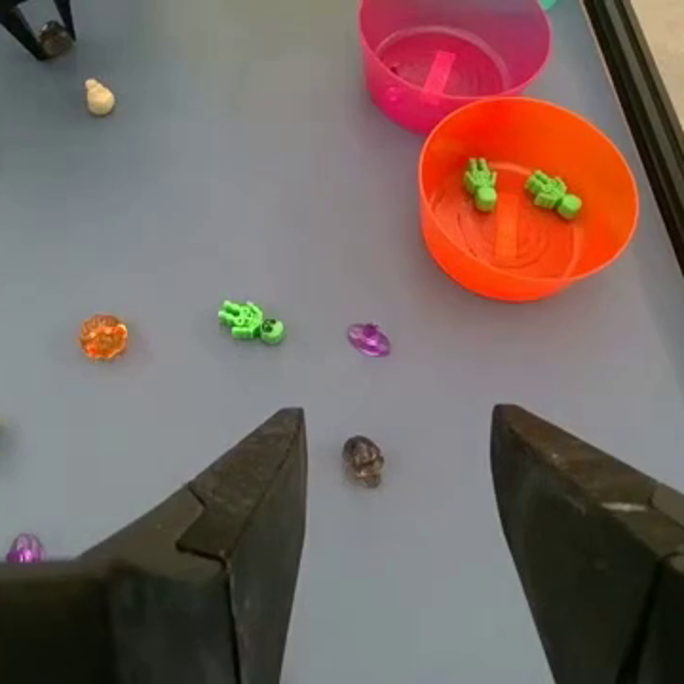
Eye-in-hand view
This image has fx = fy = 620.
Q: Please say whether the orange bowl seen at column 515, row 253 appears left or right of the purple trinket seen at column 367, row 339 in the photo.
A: Right
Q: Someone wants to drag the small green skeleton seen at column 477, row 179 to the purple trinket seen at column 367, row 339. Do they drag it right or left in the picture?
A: Left
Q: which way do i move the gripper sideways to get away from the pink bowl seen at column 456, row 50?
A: Left
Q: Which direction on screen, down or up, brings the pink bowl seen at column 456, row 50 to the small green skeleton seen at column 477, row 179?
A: Down
